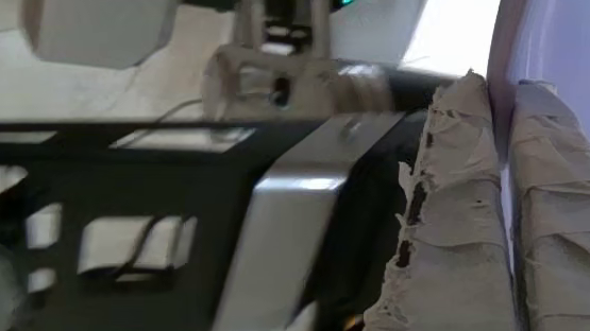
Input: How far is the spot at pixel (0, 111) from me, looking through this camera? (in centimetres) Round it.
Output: The spot at pixel (0, 111) sits about 141 centimetres away.
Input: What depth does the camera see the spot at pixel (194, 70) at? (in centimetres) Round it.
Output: Its depth is about 143 centimetres.
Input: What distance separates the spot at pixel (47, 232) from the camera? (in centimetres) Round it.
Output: Estimated at 40 centimetres.
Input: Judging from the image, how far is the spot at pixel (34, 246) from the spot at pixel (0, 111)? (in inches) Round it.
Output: Close to 43 inches.
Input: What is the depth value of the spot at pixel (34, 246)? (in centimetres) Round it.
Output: I'd say 40 centimetres.
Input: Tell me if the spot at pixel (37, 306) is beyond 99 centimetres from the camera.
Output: No.
